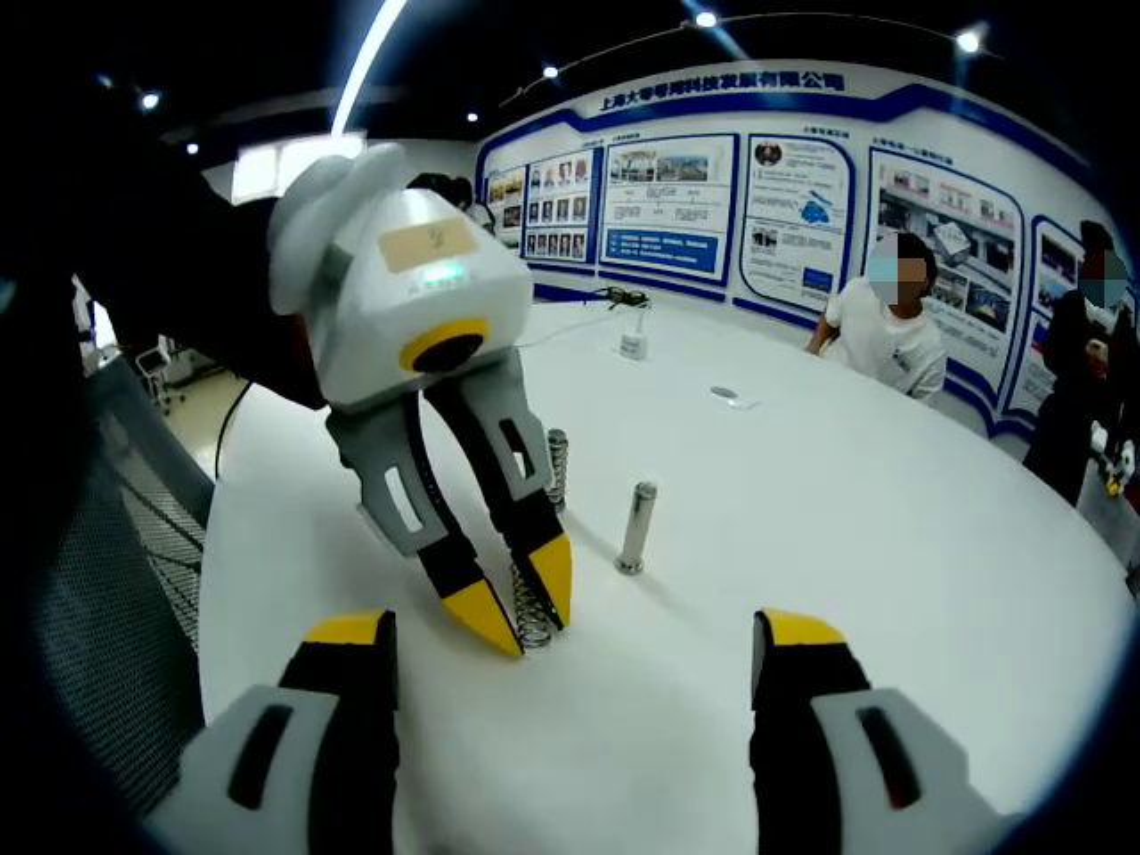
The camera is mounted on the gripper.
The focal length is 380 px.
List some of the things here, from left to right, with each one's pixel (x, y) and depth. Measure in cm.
blue white poster board: [504, 187]; 354.1 cm
blue white poster board: [561, 189]; 288.2 cm
metal pin: [631, 561]; 20.5 cm
small white bottle: [633, 344]; 57.0 cm
blue white poster board: [668, 203]; 218.5 cm
blue white poster board: [795, 239]; 162.8 cm

